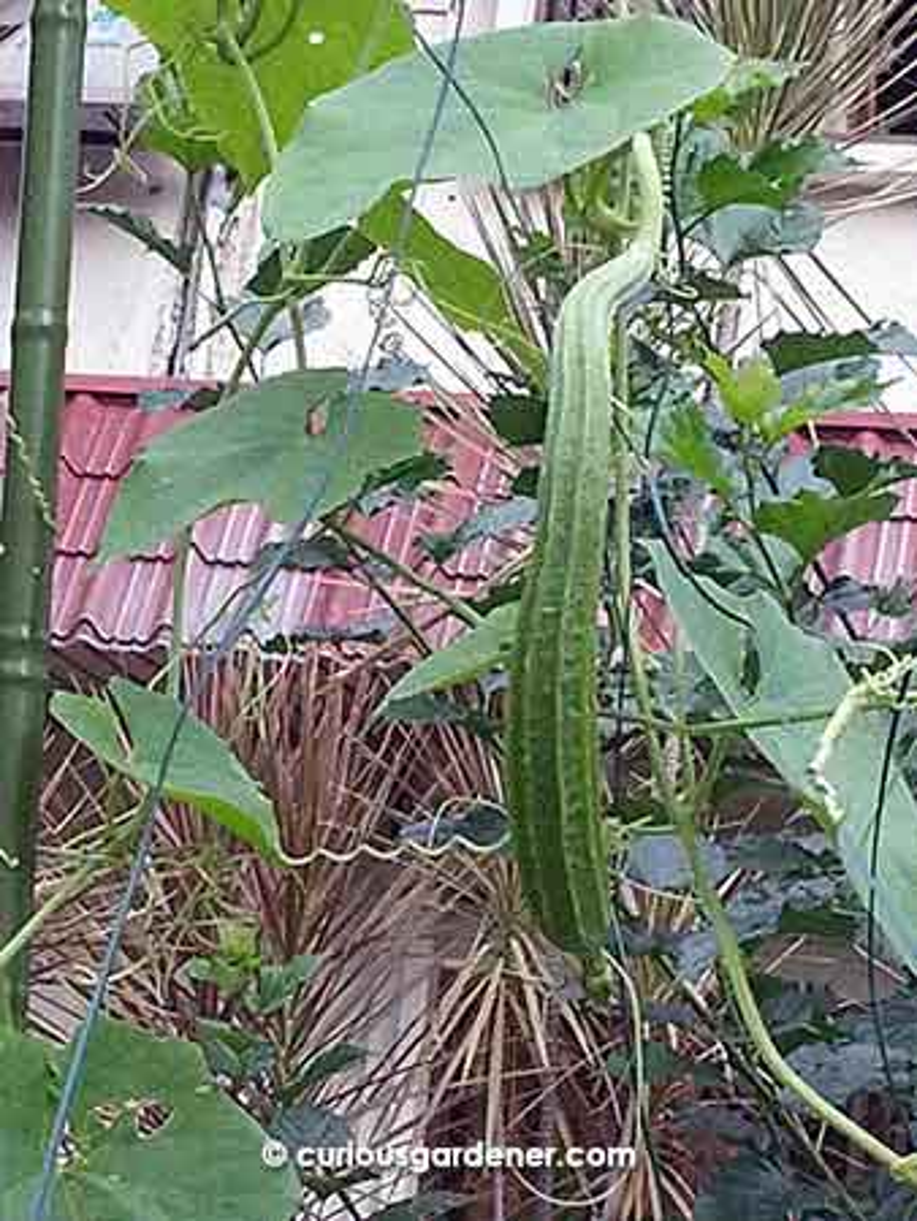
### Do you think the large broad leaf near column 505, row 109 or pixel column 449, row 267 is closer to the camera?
That's the large broad leaf near column 505, row 109.

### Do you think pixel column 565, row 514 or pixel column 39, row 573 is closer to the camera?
That's pixel column 565, row 514.

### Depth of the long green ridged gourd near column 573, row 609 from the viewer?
That's 134 cm.

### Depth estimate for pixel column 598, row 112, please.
Pixel column 598, row 112 sits about 150 cm away.

